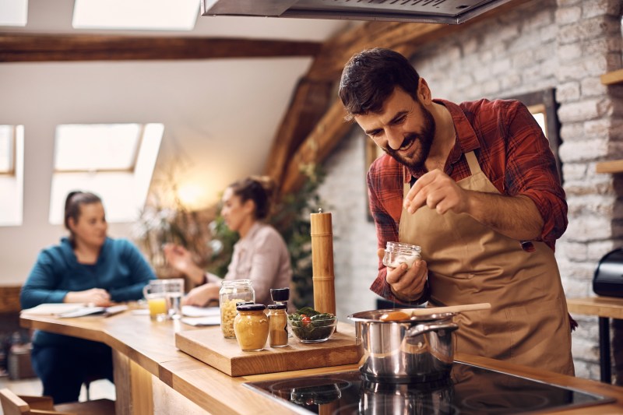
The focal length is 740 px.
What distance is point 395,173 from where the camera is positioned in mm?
2266

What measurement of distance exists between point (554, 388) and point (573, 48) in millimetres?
2933

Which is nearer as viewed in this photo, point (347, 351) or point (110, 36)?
point (347, 351)

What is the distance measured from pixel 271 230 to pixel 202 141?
302 cm

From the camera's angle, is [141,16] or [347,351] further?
[141,16]

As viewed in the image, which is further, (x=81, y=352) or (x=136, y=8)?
(x=136, y=8)

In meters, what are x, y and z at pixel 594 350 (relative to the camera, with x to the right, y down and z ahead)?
(1.51, 0.76, 3.94)

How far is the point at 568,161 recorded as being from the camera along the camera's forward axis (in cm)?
404

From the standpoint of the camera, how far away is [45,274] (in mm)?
4227

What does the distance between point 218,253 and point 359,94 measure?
192 inches

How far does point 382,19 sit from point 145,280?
2.87 meters

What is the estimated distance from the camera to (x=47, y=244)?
23.5ft

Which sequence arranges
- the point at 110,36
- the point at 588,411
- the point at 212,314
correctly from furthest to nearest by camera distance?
the point at 110,36
the point at 212,314
the point at 588,411

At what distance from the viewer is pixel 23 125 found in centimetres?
625

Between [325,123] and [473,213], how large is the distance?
16.0 ft

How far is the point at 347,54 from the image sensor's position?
6121mm

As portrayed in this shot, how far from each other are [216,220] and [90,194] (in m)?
2.26

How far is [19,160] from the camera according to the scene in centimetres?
686

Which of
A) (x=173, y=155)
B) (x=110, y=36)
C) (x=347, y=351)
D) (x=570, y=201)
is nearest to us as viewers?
(x=347, y=351)

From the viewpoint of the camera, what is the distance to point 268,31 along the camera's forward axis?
6297 mm

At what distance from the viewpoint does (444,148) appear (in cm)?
219

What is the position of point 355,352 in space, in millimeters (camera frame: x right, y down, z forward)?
(116, 383, 1950)

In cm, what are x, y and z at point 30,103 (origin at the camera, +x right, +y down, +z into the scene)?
(-232, -86, 609)
